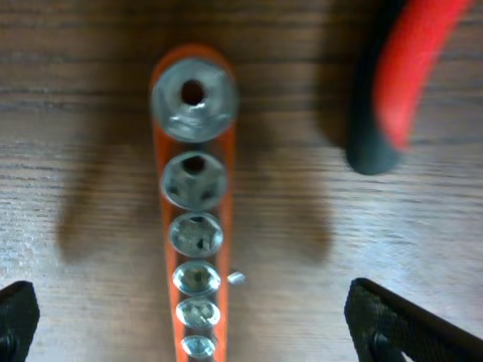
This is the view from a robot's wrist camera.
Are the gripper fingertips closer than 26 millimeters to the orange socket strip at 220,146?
No
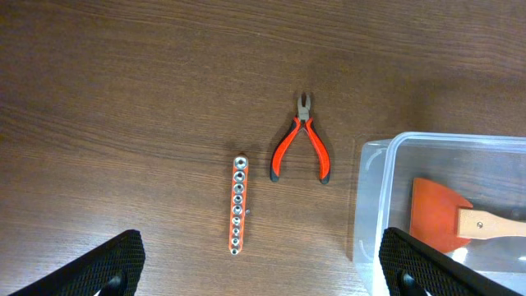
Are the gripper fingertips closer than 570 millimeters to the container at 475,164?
Yes
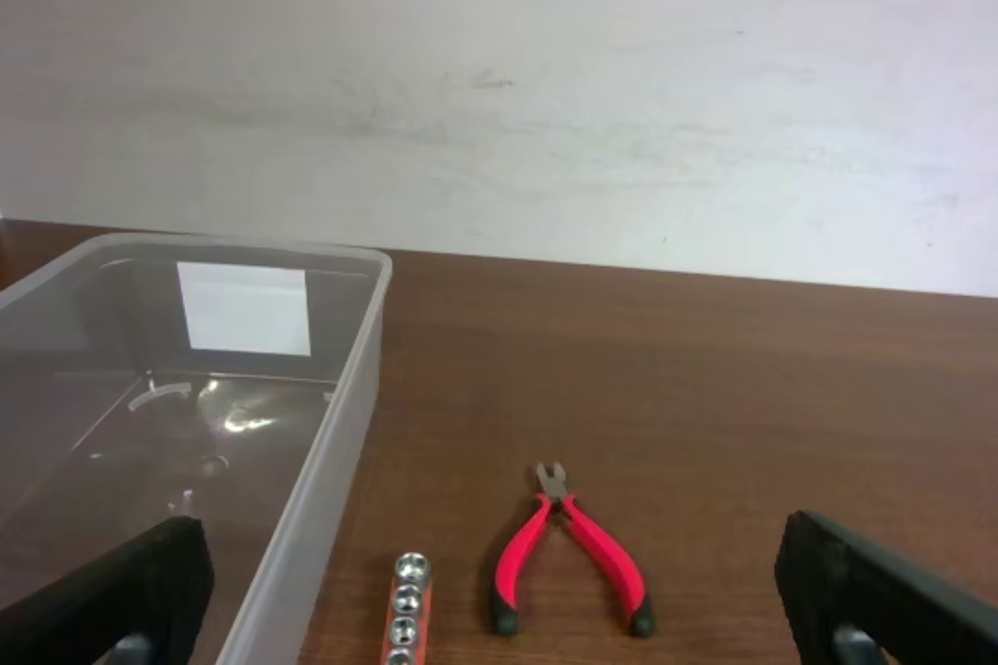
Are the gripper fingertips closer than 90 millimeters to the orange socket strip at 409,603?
No
